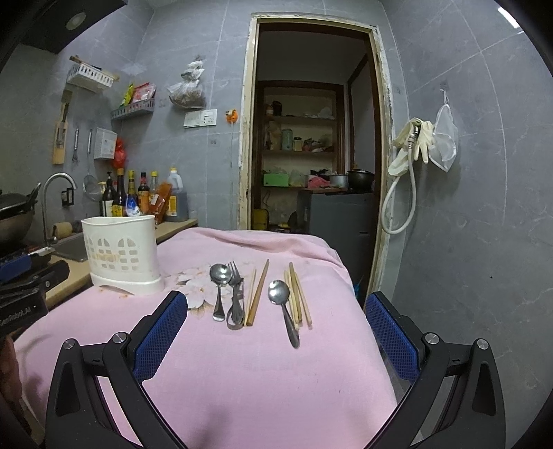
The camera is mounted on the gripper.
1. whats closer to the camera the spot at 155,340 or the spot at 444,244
The spot at 155,340.
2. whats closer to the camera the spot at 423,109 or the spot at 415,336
The spot at 415,336.
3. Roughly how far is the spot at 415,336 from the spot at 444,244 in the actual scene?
83.7 cm.
